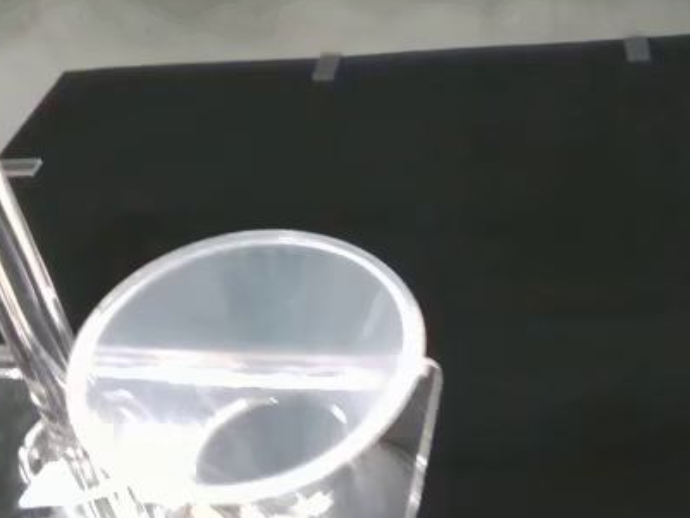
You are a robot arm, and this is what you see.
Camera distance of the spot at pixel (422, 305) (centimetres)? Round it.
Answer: About 62 cm.
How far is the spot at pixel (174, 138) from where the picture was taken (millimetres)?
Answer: About 824 mm.
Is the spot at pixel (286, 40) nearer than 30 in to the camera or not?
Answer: No.
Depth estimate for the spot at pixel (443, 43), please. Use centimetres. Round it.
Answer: About 119 cm.
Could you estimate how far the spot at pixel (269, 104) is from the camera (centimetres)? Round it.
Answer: About 85 cm.
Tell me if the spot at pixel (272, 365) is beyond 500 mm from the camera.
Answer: No.
